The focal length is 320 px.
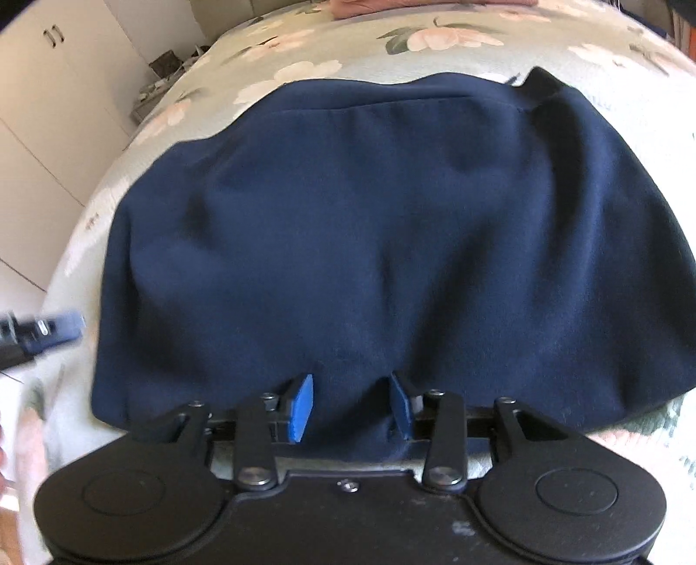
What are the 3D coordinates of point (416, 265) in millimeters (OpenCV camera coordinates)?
(36, -21, 173)

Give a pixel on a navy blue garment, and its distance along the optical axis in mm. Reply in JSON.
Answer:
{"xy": [392, 227], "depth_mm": 186}

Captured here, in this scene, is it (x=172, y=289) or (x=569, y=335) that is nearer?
(x=569, y=335)

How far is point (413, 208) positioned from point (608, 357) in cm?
14.6

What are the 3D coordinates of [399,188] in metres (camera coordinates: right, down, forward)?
(0.030, -0.073, 0.195)

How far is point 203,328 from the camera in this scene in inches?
7.02

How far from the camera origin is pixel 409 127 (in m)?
0.208

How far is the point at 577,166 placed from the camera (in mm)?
164

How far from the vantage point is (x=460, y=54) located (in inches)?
14.57

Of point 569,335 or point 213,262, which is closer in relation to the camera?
point 569,335

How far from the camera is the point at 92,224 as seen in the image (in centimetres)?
41.8

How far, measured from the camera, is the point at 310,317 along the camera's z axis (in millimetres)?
157

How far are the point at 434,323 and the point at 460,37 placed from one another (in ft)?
1.886

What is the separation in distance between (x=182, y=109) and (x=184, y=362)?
64.5 centimetres

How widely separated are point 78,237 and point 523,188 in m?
0.646

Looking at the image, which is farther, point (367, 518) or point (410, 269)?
point (410, 269)

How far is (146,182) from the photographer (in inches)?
9.26

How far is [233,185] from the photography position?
0.672ft
